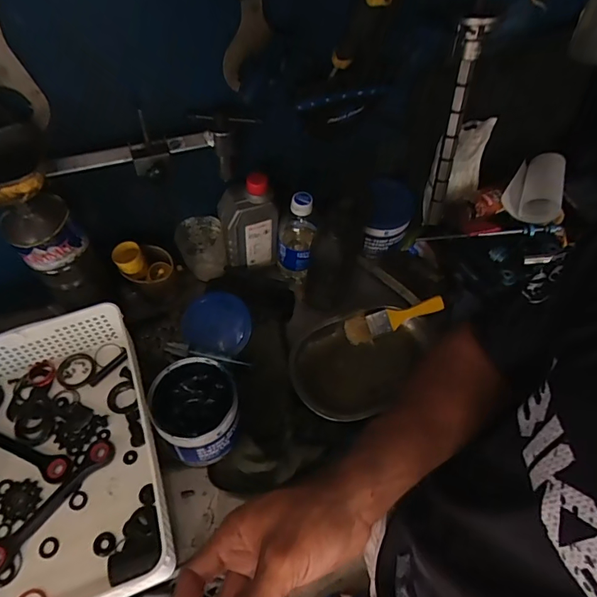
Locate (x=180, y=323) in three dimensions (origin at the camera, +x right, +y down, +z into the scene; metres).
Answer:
(-0.177, 0.037, 0.663)

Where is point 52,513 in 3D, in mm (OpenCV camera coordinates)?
(-278, 242, 503)

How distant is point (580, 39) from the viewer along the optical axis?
0.350 m

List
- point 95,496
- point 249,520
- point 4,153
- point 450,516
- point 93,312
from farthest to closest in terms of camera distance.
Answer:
point 93,312
point 95,496
point 4,153
point 450,516
point 249,520

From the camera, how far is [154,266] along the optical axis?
0.648 meters

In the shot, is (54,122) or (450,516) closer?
(450,516)

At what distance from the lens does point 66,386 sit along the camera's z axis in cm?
59.3

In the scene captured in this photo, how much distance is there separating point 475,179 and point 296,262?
33.6 centimetres

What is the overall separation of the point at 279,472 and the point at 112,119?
0.456 m

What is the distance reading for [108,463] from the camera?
531 millimetres

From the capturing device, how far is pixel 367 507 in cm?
32.4

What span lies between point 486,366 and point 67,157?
50.2 centimetres

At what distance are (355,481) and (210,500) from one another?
0.286 m

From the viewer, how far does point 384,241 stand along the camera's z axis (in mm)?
720

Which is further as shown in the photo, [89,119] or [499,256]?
[499,256]

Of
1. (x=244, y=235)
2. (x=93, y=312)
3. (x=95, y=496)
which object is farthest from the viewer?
(x=244, y=235)

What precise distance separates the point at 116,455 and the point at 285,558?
0.335 m

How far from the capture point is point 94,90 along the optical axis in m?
0.467

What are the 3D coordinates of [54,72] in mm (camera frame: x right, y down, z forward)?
(-251, -233, 446)

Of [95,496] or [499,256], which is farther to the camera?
[499,256]

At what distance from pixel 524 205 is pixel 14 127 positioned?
0.688 meters

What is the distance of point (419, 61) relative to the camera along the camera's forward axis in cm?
55.7

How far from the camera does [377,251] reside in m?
0.743
